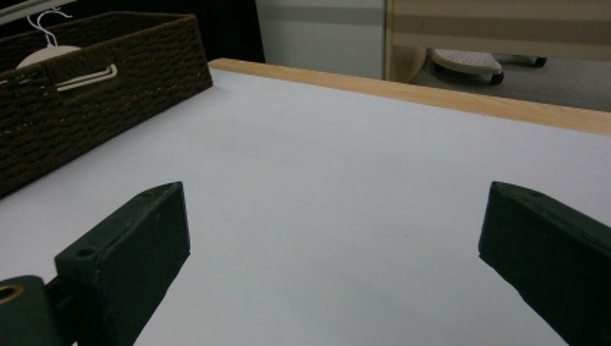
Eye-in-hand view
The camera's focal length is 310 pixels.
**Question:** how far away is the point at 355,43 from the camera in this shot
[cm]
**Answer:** about 152.0 cm

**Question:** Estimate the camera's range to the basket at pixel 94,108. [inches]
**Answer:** about 16.6 in

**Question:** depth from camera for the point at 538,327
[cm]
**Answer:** about 19.3 cm

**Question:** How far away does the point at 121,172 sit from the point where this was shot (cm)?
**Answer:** about 38.6 cm

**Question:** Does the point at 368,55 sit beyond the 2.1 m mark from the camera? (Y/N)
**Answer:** N

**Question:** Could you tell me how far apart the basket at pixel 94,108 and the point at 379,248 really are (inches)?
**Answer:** about 16.3 in

